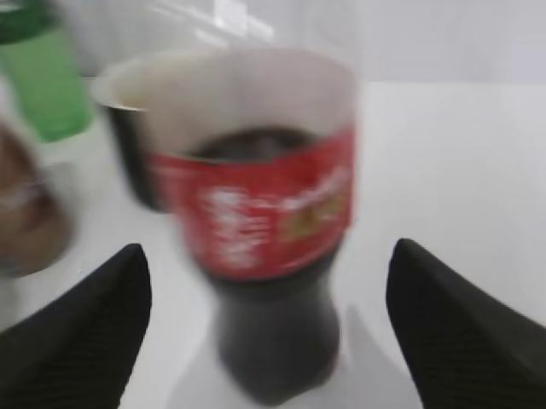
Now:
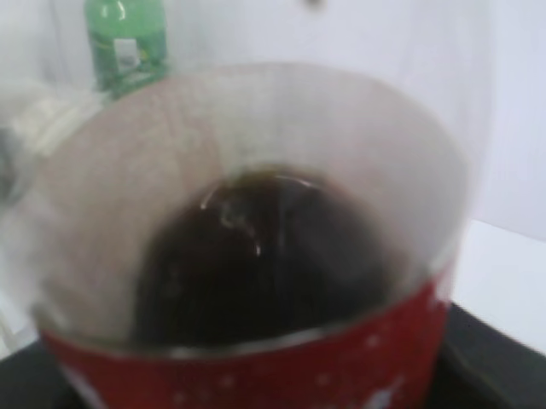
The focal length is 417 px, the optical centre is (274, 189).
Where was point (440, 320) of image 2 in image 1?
on the gripper
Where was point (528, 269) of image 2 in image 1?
[468, 111]
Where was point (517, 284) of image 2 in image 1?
[460, 127]
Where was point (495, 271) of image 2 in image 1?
[432, 123]
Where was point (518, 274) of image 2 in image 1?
[458, 119]
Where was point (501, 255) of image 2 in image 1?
[434, 107]
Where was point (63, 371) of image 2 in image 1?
on the gripper
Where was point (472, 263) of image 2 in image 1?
[405, 123]
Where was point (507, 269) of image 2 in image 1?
[445, 118]
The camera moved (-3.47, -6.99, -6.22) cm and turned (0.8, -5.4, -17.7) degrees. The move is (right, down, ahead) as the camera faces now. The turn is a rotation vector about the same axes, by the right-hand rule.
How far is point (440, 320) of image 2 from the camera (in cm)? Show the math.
Match in image 1: it moves with the camera, so can't triangulate
Depth by eye: about 7.8 cm
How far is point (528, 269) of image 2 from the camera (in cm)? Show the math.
Match in image 1: (468, 111)
Lens distortion: small
Without the rotation = (468, 111) rotated by (-0.8, 5.4, 17.7) degrees = (532, 185)
Shift in y = 185 - 269 = -84 px
Pixels from centre = 185 - 189 = -4 px
Depth = (focal length * move down - pixels from centre * move ahead) / shift = (417 * (-6.99) - (-4) * (-6.22)) / (-84) = (-2914.83 - 24.88) / (-84) = -2939.71 / (-84) = 35.0 cm
